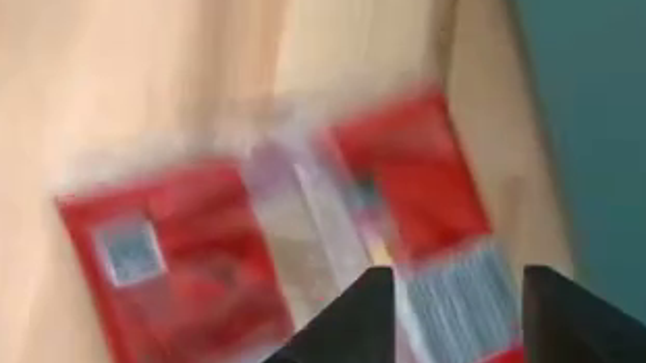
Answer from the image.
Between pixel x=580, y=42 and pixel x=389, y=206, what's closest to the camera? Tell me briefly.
Pixel x=580, y=42 is closer to the camera.
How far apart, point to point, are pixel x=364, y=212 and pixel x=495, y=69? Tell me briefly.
My estimate is 0.066m.
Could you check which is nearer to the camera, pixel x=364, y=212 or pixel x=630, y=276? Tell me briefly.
The nearer one is pixel x=630, y=276.
